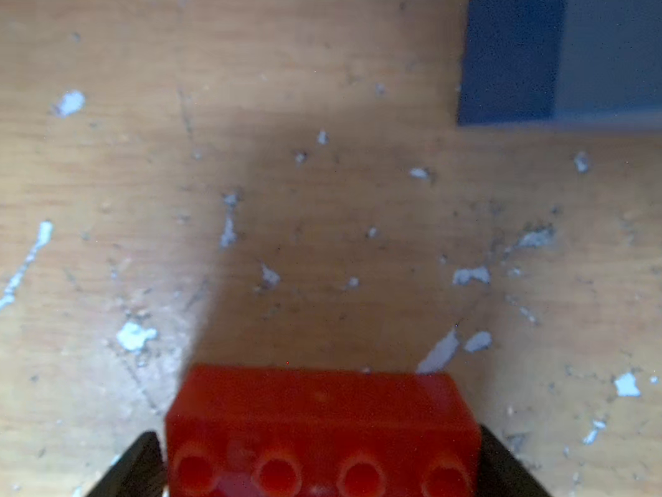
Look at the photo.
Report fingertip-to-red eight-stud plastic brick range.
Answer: 0.014 m
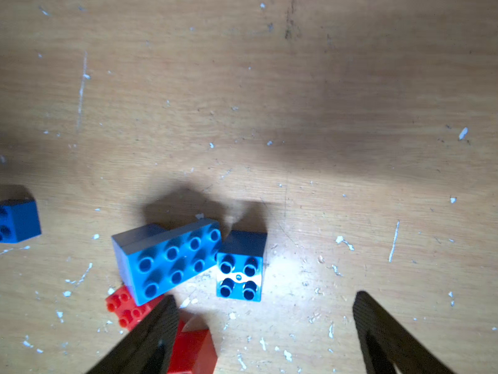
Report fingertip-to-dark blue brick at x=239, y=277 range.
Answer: 0.047 m
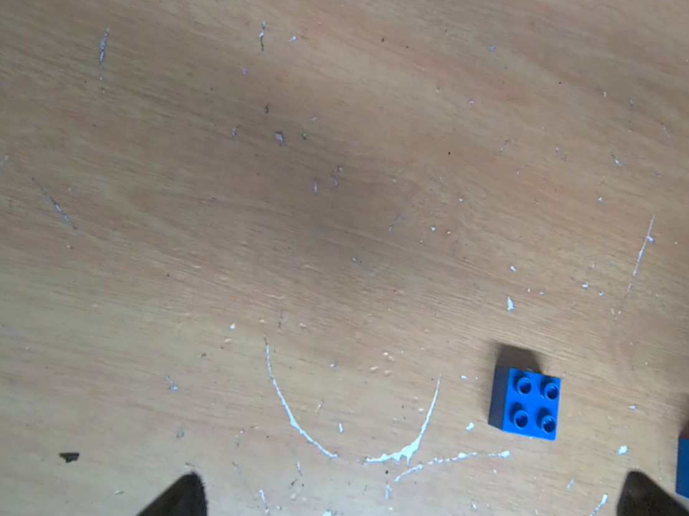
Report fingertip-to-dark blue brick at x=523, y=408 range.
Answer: 0.156 m
